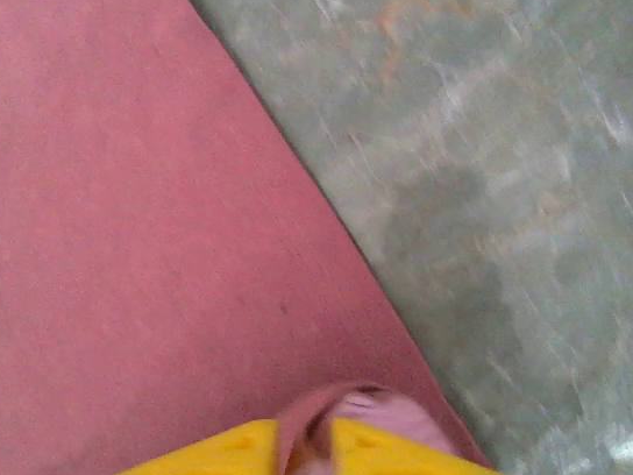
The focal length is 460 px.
Input: The maroon cloth at pixel column 144, row 277 - right of the hand or not? Reply YES or NO.
Output: NO
Input: What forward advance puts the fingertips level with the maroon cloth at pixel column 144, row 277 in centimetres? A rough figure will do. Spell it out.
Output: ten centimetres
